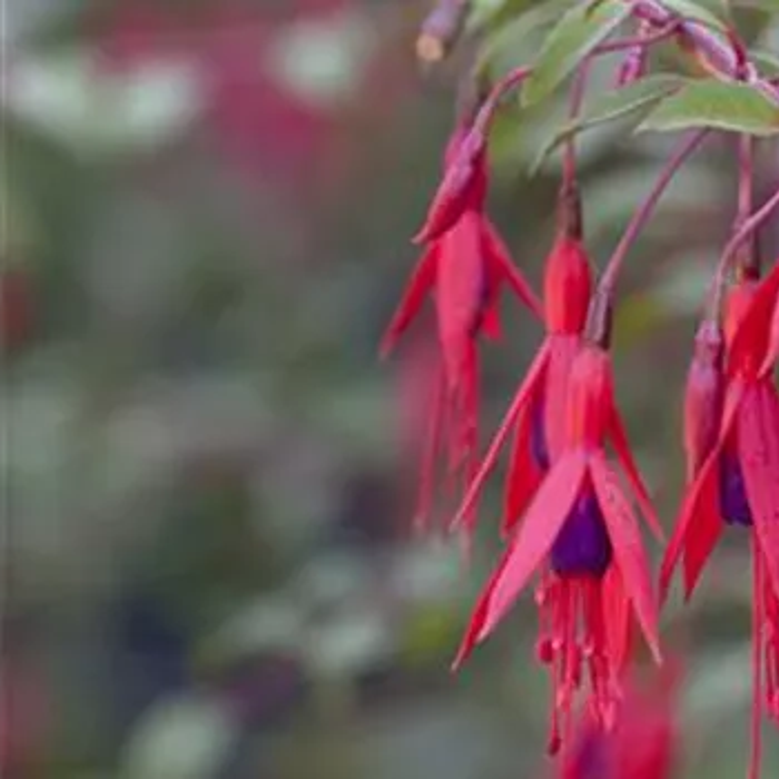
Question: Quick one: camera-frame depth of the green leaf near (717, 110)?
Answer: Roughly 50.1 cm

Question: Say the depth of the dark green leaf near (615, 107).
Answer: Roughly 51.5 cm

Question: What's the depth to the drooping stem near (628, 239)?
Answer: Roughly 50.2 cm

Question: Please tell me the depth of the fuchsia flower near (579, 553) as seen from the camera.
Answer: Roughly 49.2 cm

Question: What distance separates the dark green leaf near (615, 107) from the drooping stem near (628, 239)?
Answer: Roughly 2.2 cm

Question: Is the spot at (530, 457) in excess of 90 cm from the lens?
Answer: No

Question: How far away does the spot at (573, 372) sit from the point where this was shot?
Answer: Roughly 50.7 cm

